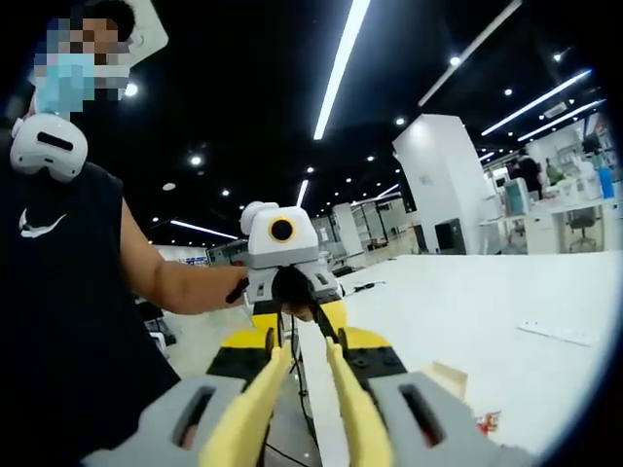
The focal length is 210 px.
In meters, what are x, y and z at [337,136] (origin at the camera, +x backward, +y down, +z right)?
(-3.136, -1.720, 0.507)

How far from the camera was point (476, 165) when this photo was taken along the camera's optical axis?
7.693 ft

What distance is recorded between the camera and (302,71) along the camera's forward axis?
166.2cm

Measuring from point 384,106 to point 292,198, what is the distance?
3417mm

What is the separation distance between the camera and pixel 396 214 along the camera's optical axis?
5.442m

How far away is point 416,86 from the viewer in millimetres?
1953

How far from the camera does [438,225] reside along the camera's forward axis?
2.506 m

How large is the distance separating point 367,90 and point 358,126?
33.41 inches

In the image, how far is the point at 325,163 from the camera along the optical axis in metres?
4.031

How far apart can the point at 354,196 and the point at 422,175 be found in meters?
2.642

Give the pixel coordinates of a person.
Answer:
(58, 292)

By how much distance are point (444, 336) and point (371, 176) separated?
5360 millimetres

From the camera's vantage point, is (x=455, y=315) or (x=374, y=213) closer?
(x=455, y=315)

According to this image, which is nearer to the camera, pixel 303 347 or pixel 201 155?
pixel 303 347

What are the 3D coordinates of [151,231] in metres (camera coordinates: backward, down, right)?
(-4.347, -0.196, -4.194)

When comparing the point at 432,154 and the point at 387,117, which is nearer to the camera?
the point at 432,154

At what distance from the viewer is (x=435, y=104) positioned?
7.568 ft

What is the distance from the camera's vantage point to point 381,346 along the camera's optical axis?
7.9 centimetres
